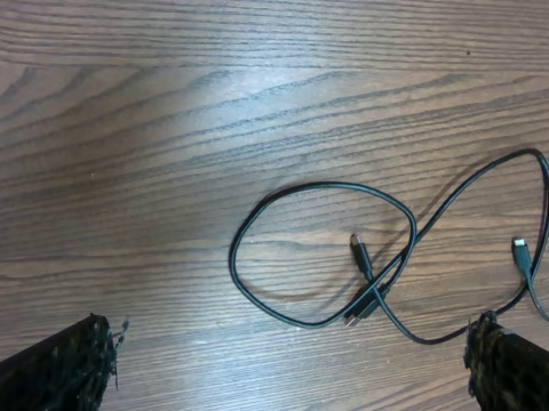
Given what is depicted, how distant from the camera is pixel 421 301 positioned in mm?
326

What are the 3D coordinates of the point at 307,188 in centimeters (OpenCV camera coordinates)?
(2.5, -1.2, 28.0)

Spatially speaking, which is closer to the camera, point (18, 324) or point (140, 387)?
point (18, 324)

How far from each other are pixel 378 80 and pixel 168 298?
224mm

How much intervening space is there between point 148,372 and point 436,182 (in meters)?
0.275

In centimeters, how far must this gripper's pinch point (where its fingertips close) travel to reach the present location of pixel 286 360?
23.6

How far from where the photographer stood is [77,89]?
23.7cm

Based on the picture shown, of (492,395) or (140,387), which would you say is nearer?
(492,395)

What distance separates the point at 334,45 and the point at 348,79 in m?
0.026

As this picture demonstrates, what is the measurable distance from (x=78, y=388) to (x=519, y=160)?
35.6 cm

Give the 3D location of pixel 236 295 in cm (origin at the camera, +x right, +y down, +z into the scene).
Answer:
(-2.9, 6.9, 28.9)

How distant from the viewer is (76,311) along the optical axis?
0.876ft

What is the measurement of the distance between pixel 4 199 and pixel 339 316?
0.253 m

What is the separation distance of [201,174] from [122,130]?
0.188 ft

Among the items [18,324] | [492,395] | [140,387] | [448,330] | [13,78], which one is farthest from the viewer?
[448,330]

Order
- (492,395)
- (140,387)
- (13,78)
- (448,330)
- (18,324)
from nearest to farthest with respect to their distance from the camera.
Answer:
(492,395) < (13,78) < (18,324) < (140,387) < (448,330)

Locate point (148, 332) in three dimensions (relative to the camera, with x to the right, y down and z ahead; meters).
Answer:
(-0.093, 0.095, 0.281)

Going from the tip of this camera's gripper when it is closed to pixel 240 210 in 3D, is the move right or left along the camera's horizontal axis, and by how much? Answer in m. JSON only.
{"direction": "left", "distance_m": 0.029}

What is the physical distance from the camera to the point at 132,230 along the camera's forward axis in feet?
0.861

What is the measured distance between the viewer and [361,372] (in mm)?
330

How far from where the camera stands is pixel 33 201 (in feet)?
0.809

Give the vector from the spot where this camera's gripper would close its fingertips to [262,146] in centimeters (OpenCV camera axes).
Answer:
(-1.3, -7.6, 17.2)

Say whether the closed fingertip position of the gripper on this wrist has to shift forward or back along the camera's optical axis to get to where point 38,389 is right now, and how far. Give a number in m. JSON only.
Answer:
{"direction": "back", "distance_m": 0.023}

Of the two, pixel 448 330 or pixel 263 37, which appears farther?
pixel 448 330

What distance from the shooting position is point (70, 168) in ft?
0.808

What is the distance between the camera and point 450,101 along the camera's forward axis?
288 millimetres

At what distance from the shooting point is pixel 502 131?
0.997 ft
